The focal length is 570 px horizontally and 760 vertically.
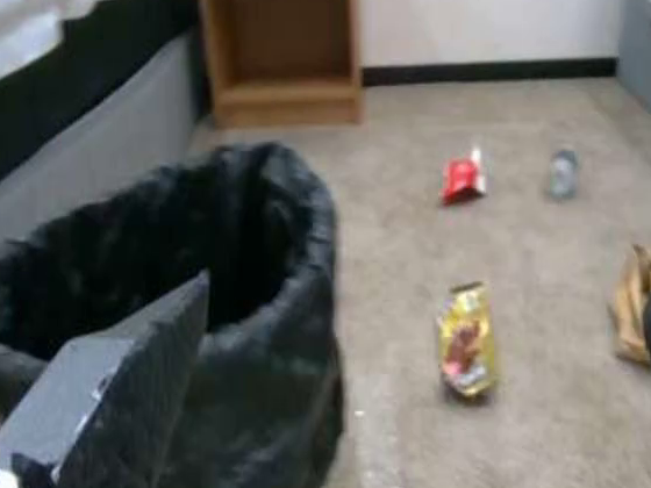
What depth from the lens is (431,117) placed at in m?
1.586

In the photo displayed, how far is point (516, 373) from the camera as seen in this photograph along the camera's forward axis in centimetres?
72.6

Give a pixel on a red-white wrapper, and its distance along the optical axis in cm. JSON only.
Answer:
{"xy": [460, 180], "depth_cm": 113.7}

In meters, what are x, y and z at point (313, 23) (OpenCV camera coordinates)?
(-0.030, -0.487, 1.742)

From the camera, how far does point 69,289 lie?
496 mm

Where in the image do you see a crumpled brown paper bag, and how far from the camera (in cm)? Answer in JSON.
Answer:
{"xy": [628, 302], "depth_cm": 77.4}

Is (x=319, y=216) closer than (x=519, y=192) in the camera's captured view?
Yes

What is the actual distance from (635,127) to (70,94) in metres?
1.299

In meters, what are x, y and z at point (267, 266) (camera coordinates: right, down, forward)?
(-0.051, 0.016, 0.526)

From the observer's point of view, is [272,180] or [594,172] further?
[594,172]

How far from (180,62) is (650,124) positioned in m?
1.216

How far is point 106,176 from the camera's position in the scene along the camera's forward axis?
3.507ft

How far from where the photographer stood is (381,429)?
67.4cm

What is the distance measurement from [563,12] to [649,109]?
0.385 metres

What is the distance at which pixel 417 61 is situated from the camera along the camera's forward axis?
184.0 cm

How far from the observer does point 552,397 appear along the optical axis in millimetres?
683

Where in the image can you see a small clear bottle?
(562, 171)

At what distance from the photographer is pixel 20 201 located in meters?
0.843

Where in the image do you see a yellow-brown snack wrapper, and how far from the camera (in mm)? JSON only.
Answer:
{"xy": [467, 339], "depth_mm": 770}

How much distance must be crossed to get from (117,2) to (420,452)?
3.167ft

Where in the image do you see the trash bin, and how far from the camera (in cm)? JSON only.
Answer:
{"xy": [249, 431], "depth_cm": 34.3}
